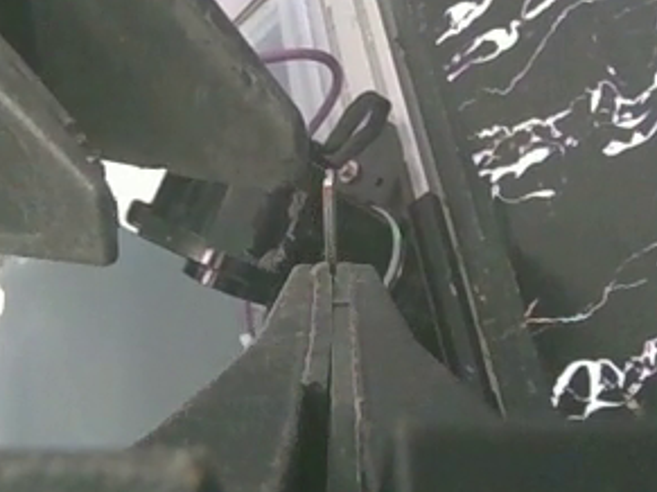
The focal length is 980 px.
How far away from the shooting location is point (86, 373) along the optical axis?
78.3 centimetres

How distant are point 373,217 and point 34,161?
0.394 meters

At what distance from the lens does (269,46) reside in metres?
0.743

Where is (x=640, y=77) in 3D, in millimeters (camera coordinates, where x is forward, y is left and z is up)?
(469, -152, 82)

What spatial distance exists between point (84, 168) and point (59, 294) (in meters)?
0.753

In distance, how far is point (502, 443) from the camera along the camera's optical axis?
0.035m

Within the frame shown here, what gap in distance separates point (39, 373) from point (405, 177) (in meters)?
0.419

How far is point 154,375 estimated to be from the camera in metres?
0.705

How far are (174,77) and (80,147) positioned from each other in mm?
38

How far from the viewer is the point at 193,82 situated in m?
0.175

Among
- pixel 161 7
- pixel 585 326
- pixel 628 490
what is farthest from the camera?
pixel 585 326

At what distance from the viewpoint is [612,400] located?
0.425m

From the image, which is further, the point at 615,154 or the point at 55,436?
the point at 55,436

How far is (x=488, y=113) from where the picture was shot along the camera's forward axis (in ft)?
1.775

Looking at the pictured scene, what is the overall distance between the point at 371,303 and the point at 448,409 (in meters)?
0.036

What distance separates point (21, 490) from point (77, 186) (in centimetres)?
11.2

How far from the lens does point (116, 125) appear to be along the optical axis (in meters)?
0.190

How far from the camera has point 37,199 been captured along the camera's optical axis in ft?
0.485

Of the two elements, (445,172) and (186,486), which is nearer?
(186,486)

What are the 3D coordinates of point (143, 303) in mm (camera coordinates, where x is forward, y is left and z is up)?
(752, 140, -42)

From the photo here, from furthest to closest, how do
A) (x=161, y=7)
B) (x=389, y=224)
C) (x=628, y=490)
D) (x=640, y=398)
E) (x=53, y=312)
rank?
(x=53, y=312) > (x=389, y=224) > (x=640, y=398) > (x=161, y=7) > (x=628, y=490)

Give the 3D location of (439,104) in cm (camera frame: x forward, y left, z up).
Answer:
(57.6, -6.6, 8.4)

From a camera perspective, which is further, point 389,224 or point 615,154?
point 389,224
